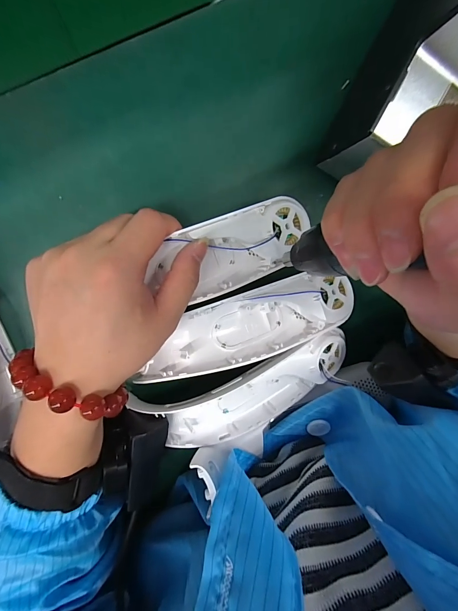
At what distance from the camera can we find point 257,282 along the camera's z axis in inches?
9.20

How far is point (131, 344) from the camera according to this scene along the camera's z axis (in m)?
0.182

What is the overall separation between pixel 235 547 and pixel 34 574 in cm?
15.0

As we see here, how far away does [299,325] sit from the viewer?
0.261 m

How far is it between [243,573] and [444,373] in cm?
17.4

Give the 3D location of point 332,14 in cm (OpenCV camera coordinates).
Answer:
(7.9, -22.2, 23.3)

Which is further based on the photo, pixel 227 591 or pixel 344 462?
pixel 344 462

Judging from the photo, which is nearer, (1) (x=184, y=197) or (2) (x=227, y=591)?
(2) (x=227, y=591)

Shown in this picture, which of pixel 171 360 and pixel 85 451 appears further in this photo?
pixel 171 360

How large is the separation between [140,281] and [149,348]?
44 millimetres

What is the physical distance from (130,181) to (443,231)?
0.217 m

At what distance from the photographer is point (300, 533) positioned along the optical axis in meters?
0.184

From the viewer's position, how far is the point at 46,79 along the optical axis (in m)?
0.215

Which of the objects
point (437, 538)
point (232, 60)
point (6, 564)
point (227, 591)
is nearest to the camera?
point (227, 591)

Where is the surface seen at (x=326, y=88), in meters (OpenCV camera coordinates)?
(0.079, -0.174, 0.246)

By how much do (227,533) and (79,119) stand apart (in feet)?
0.916

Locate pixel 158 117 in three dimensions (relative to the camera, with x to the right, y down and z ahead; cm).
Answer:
(-5.4, -14.3, 23.3)

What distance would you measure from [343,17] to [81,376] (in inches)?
12.57

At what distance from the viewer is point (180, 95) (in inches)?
9.06

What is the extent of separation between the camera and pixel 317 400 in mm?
259

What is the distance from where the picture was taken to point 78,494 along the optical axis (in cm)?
20.3

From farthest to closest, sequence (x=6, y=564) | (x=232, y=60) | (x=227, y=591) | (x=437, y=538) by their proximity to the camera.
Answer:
(x=232, y=60), (x=6, y=564), (x=437, y=538), (x=227, y=591)

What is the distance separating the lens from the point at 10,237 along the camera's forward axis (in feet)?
0.776
